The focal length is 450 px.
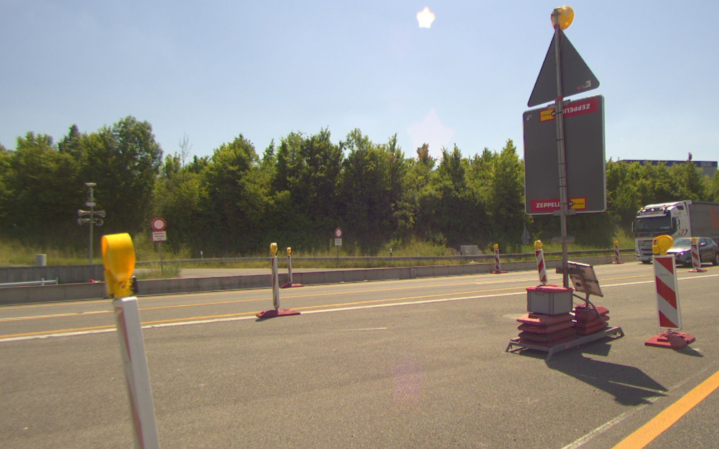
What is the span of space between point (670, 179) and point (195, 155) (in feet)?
202

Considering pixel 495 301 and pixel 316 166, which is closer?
pixel 495 301

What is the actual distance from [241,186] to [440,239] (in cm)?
1874

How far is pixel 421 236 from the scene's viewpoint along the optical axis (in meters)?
40.7

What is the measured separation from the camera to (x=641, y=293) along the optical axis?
38.5 feet

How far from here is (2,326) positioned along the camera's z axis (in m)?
9.53

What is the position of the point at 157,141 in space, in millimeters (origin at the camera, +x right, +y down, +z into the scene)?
(-18778, -7484, 43157)

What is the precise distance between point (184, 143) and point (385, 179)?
19449mm

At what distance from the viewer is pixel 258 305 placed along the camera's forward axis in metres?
11.7

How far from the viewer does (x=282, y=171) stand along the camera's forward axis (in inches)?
1755

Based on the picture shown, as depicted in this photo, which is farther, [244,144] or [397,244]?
[244,144]

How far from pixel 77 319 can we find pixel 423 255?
26632mm

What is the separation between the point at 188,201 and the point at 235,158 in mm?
5630

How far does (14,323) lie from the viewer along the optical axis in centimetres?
987

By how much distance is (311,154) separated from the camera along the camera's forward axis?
143 feet

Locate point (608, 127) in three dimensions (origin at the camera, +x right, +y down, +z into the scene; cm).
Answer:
(353, -132, 621)

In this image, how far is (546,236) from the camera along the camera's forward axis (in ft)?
149

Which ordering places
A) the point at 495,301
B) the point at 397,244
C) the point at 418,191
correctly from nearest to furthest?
1. the point at 495,301
2. the point at 397,244
3. the point at 418,191

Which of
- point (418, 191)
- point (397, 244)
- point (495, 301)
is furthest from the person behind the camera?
point (418, 191)

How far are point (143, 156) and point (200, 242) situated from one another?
31.2 feet

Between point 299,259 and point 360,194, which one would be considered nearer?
point 299,259

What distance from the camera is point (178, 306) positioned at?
11941 mm

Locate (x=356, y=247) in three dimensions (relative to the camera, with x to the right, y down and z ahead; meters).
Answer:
(-0.24, 1.93, 38.56)
